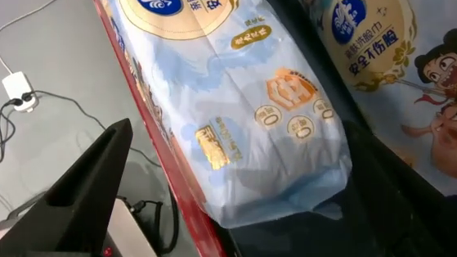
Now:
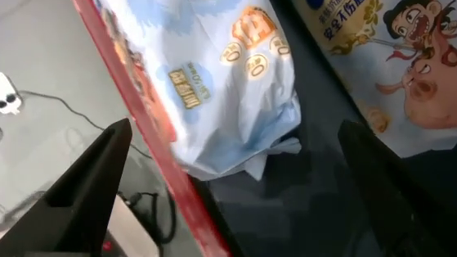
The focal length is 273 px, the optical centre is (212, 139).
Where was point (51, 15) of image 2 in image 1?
[72, 19]
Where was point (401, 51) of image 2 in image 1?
[431, 95]
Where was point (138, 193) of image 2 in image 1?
[143, 201]
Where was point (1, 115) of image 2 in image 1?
[15, 113]
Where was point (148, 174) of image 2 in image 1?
[154, 181]
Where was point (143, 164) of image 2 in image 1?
[149, 170]
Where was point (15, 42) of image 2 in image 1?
[36, 43]
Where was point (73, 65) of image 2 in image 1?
[90, 68]
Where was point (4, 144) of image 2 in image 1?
[15, 141]
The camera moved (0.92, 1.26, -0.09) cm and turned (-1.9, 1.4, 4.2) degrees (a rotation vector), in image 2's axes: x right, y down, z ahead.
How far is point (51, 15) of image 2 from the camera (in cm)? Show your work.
Same point in image 1: (72, 19)
Lens distortion: small
Without the rotation = (72, 19) rotated by (1.9, -1.4, -4.2) degrees = (52, 18)
Shift in y = 18 - 15 = 3 px, too small to triangulate
Estimated depth ≈ 117.3 cm
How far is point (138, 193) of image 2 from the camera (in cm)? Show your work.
Same point in image 1: (143, 201)
Lens distortion: small
Without the rotation = (143, 201) rotated by (1.9, -1.4, -4.2) degrees = (141, 197)
Shift in y = 197 - 193 = 4 px, too small to triangulate
Estimated depth ≈ 101.5 cm
